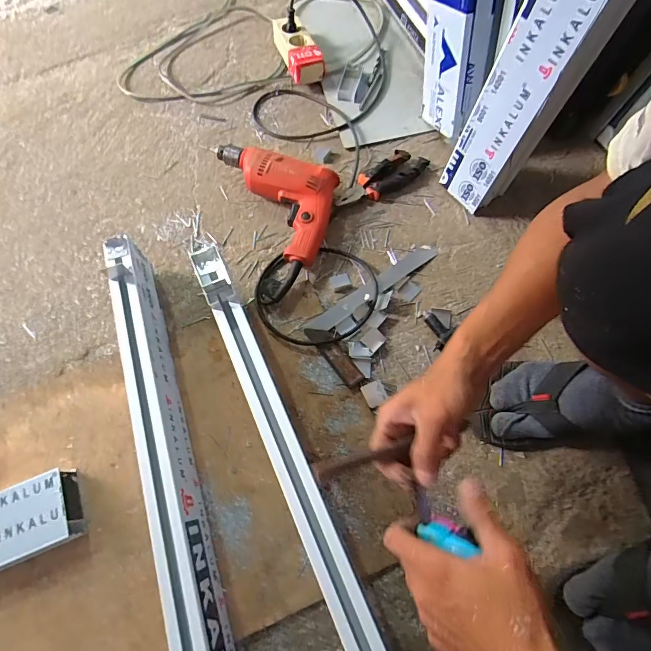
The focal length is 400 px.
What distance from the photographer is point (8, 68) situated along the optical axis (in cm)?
80.3

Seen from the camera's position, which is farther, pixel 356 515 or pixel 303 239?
pixel 303 239

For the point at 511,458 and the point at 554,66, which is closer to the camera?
the point at 554,66

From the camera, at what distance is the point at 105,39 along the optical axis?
0.821m

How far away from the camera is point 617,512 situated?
0.487 meters

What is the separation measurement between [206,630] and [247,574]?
0.084 metres

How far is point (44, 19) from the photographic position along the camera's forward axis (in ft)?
2.798

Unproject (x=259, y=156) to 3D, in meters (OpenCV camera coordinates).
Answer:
(-0.107, -0.273, 0.644)

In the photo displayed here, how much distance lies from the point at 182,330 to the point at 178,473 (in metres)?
0.217

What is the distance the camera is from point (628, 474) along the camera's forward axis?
1.650 ft

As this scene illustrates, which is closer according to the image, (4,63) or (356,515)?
(356,515)

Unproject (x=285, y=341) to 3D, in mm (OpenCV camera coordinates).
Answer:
(-58, 24, 579)

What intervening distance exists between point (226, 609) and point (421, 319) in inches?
17.32

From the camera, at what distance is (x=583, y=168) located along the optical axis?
0.660 meters

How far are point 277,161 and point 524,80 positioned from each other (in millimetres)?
352

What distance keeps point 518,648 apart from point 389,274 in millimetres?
464

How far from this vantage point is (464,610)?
0.275 m

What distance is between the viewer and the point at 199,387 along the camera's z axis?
560 mm

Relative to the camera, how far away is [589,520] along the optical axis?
48.4 centimetres

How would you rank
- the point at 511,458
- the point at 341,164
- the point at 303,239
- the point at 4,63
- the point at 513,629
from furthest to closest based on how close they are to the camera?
the point at 4,63
the point at 341,164
the point at 303,239
the point at 511,458
the point at 513,629

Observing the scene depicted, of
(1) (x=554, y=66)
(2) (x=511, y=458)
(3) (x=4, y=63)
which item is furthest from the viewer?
(3) (x=4, y=63)

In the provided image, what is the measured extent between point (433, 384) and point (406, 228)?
14.52 inches

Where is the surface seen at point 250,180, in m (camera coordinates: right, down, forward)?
(-0.122, -0.235, 0.643)
